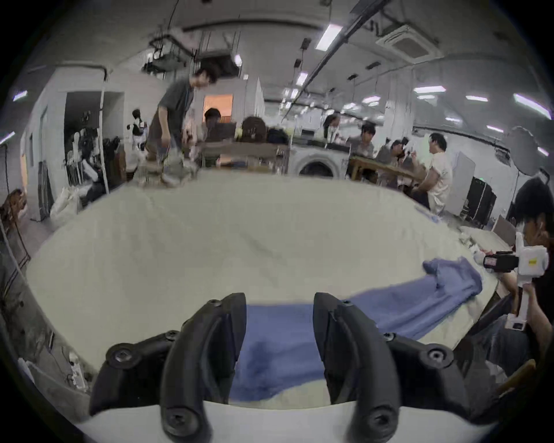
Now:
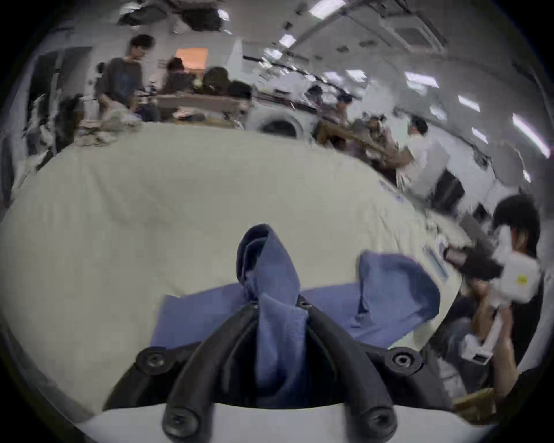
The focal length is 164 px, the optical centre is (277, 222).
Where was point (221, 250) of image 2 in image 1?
[315, 267]
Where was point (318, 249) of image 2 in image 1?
[376, 263]
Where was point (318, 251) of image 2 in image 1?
[377, 264]
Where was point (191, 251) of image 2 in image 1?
[295, 268]
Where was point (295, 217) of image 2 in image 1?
[355, 243]
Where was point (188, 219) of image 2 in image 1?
[285, 248]
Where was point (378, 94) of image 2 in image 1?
[396, 116]
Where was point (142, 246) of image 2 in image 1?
[256, 267]
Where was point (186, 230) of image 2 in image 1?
[286, 255]
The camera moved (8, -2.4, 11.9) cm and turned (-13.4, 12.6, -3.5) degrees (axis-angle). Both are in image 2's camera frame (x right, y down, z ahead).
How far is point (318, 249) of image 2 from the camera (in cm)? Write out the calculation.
In image 1: (376, 263)
Lens distortion: too large to triangulate
Depth ~ 28.1 cm
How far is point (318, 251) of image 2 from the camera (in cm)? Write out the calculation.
In image 1: (377, 264)
Lens distortion: too large to triangulate
Depth ~ 27.5 cm
